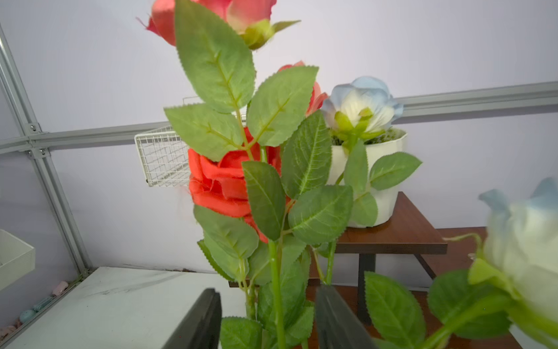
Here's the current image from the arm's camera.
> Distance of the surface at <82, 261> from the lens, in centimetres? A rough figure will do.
It's about 69 centimetres away.
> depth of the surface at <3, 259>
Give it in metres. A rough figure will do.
About 0.45 metres.
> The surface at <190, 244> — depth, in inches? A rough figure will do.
Maybe 24 inches.
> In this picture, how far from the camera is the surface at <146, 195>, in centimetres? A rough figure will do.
Close to 58 centimetres.
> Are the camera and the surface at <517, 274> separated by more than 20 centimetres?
No
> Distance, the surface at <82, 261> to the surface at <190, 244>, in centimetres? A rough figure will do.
Straight line: 42 centimetres.
